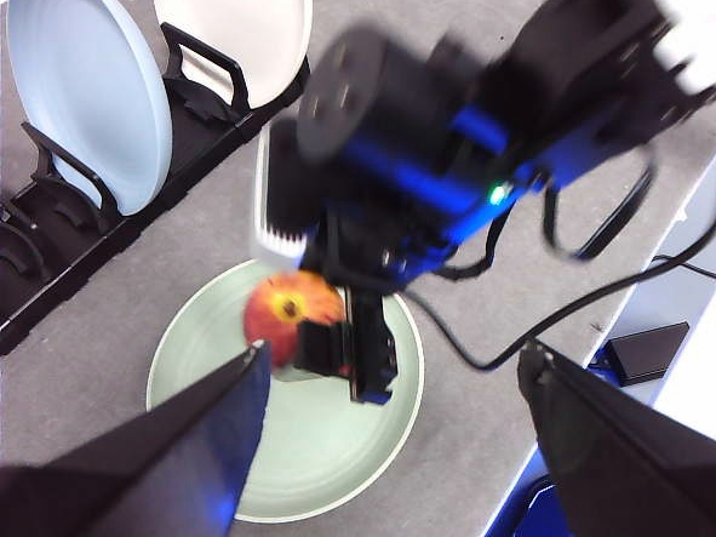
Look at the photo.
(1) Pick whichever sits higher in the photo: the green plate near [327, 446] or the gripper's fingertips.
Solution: The gripper's fingertips are higher in the photo.
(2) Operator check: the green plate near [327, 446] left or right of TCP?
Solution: The answer is left.
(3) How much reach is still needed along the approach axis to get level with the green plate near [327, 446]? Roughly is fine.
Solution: The green plate near [327, 446]: 8 in.
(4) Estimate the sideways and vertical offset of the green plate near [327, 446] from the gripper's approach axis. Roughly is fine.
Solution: Shift 2 in left and 8 in down.
